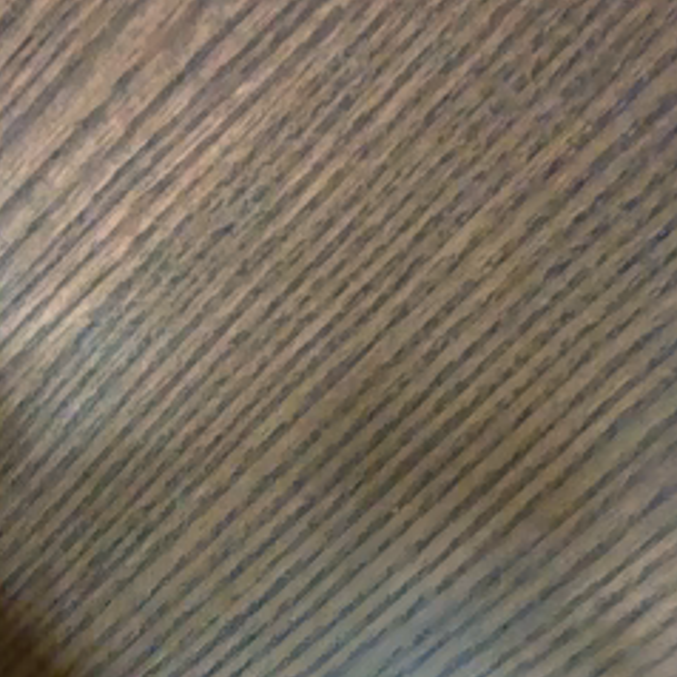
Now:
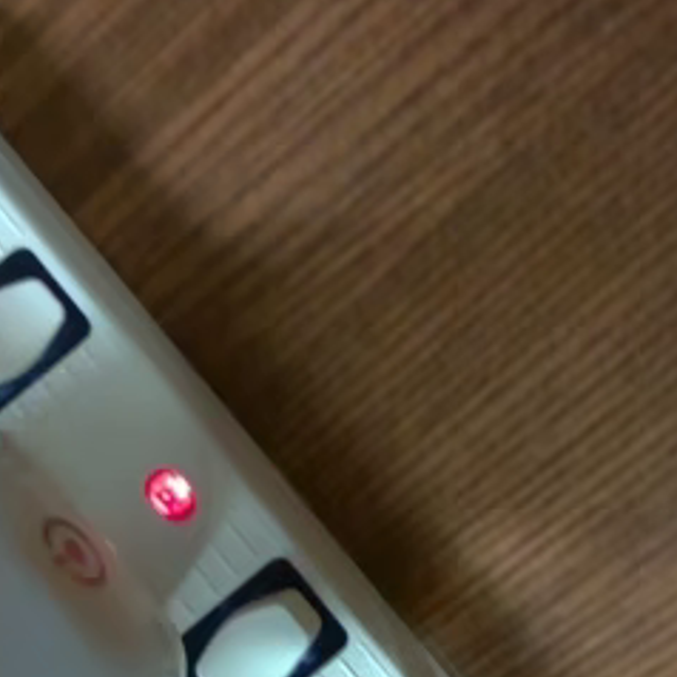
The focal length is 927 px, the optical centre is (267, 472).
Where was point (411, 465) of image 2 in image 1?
[77, 628]
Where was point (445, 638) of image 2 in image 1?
out of view
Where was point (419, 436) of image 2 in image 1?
[83, 596]
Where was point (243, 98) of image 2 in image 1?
out of view
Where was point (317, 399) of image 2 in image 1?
out of view
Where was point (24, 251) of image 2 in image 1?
out of view
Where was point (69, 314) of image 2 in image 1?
out of view
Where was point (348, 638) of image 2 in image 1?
out of view
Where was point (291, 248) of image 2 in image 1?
out of view
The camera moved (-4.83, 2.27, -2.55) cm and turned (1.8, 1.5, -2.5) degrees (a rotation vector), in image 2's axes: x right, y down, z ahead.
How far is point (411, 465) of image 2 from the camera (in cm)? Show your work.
In image 1: (77, 628)
Lens distortion: small
Without the rotation = (77, 628) rotated by (-1.8, -1.5, 2.5) degrees = (43, 650)
Disparity in x = 43 - 411 = -368 px
Pixels from centre = 43 - 267 = -224 px
Depth = (focal length * move right - pixels from centre * move ahead) / disparity = (927 * (-4.83) - (-224) * (-2.55)) / (-368) = (-4477.41 - 571.2) / (-368) = -5048.61 / (-368) = 13.7 cm
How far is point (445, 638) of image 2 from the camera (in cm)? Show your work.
In image 1: out of view, so can't triangulate
Depth by eye ~ 14.1 cm
